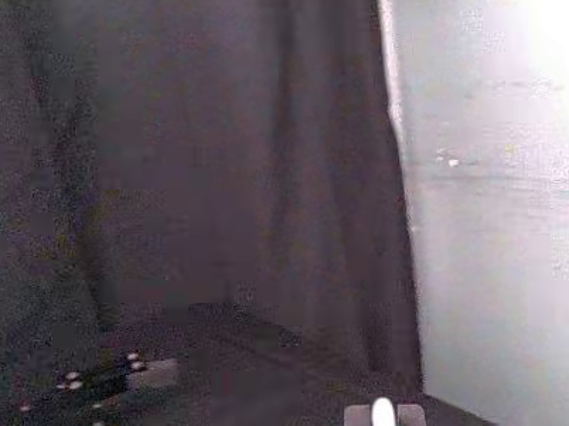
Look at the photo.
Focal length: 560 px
Question: Estimate the distance between the camera and the spot at (122, 221).
Answer: The depth of the spot at (122, 221) is 83.1 cm.

Question: What's the camera depth reading for the spot at (173, 367)?
Answer: Relative to the camera, the spot at (173, 367) sits at a depth of 42.2 cm.

Question: Measured from the camera, is the spot at (283, 316) farther than the spot at (106, 109)?
Answer: Yes.

Question: What's the range from the camera to the spot at (238, 64)?
Answer: Looking through the camera, the spot at (238, 64) is about 83.3 cm away.

